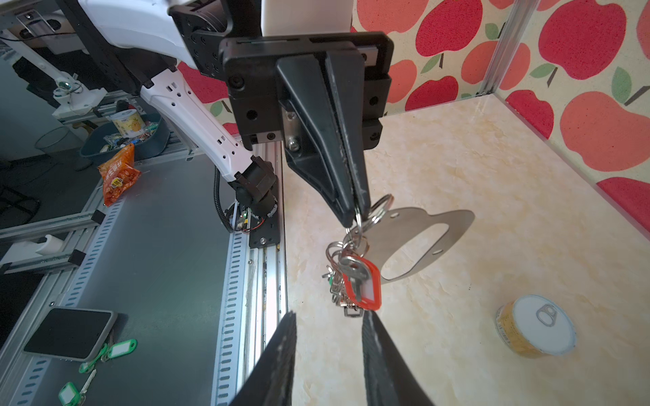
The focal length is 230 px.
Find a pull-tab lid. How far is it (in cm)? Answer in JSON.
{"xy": [545, 324], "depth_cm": 32.9}
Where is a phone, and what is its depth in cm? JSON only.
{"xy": [71, 334], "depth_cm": 44.1}
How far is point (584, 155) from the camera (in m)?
0.549
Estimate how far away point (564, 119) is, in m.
0.579
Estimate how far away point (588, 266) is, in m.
0.421
